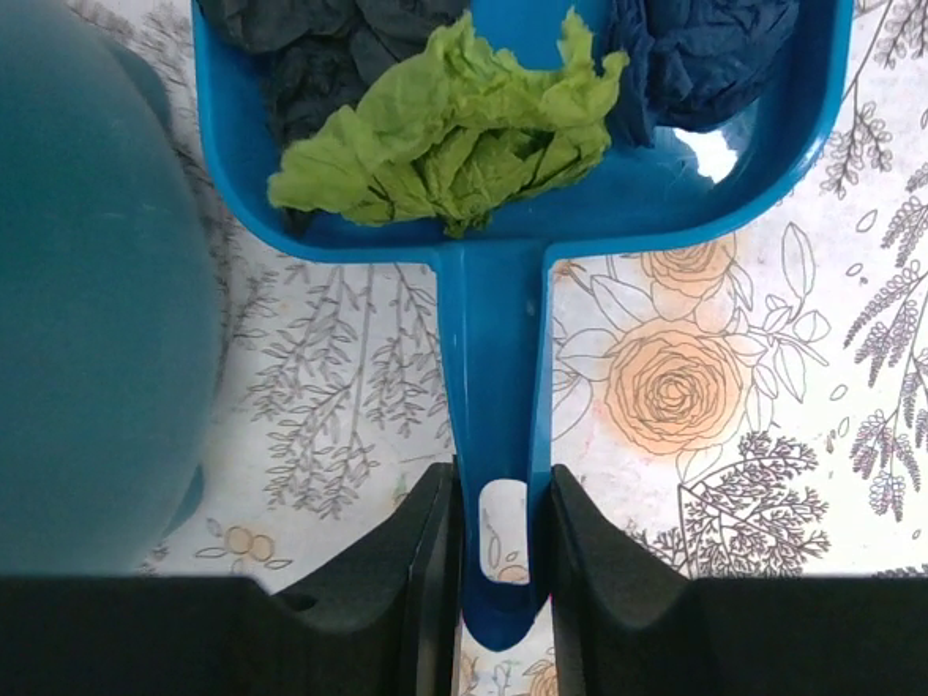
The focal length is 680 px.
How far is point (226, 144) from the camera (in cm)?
12.4
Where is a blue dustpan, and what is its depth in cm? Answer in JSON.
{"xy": [652, 201], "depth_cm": 12.7}
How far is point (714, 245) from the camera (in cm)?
18.9
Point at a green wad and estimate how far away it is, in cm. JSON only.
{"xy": [471, 133], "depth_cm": 10.6}
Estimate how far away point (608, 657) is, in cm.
6.2
